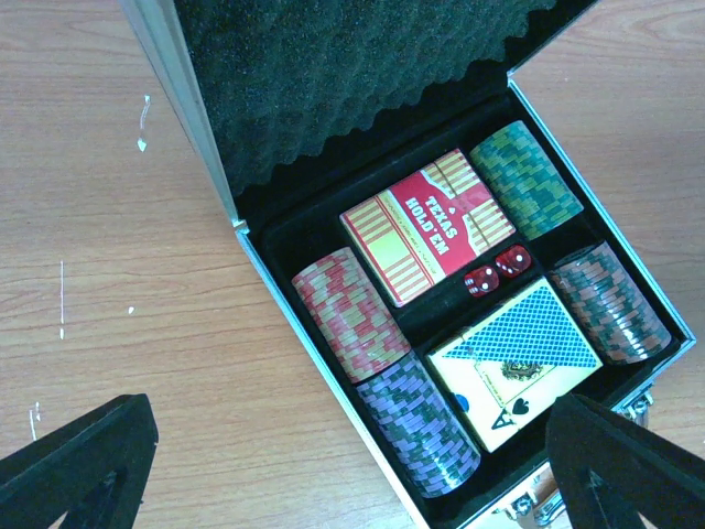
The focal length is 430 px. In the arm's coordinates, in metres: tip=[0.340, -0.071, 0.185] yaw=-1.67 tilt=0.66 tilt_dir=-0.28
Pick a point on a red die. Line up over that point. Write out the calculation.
Red die: at (483, 280)
Where the gripper would land: (312, 383)
Gap right in the picture: about 0.105 m
Gap up in the picture: about 0.062 m
Picture right, in the arm's axes = (cos(yaw), sin(yaw)) = (cos(-1.67), sin(-1.67)) = (-0.099, -0.995)
Picture up, in the arm's axes = (-sin(yaw), cos(yaw)) = (0.995, -0.099)
Move = gap right * picture right + gap up * picture up = 0.105 * (-0.099, -0.995) + 0.062 * (0.995, -0.099) = (0.051, -0.111) m
Goal = tip + move = (0.340, -0.071) + (0.051, -0.111) = (0.391, -0.182) m
Length of the move = sqrt(0.051^2 + (-0.111)^2) = 0.122 m
Lined up before the move (within 0.02 m)? 0.122 >= 0.02, so no
